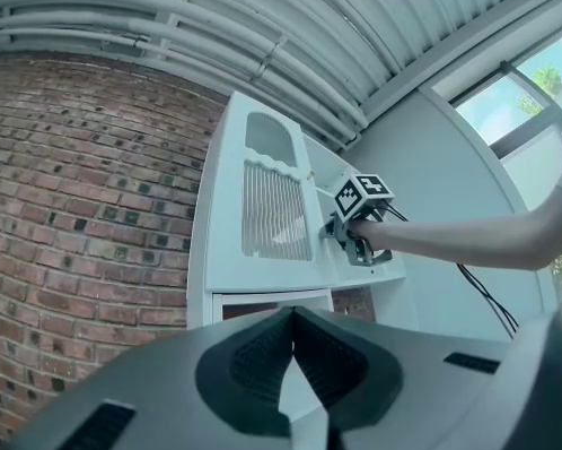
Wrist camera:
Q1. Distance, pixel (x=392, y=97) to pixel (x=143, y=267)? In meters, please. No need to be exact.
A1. ~2.02 meters

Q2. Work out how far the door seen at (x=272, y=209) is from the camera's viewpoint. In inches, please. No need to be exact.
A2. ~15 inches

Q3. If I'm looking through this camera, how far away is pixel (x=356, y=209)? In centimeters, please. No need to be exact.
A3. ~31 centimeters

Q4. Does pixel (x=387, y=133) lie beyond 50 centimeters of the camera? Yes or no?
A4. yes

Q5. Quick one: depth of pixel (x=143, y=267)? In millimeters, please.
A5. ~426 millimeters

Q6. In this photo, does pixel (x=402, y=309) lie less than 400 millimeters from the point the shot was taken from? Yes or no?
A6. no

